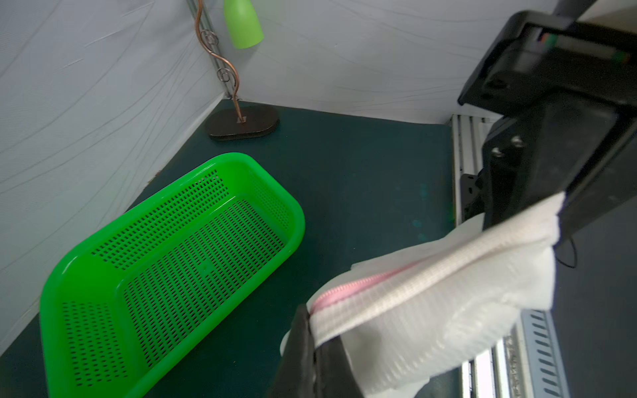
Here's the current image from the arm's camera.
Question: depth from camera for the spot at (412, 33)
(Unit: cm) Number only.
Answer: 50.9

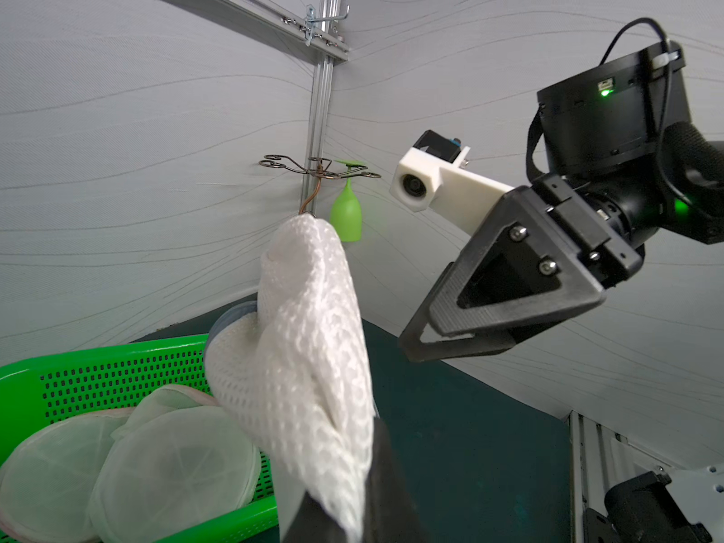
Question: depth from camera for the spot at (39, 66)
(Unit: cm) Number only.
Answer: 35.9

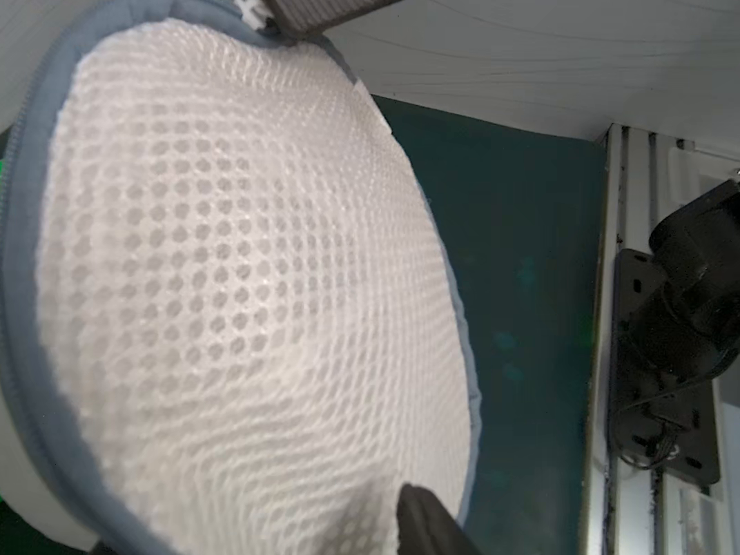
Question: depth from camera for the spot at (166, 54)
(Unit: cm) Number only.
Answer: 8.3

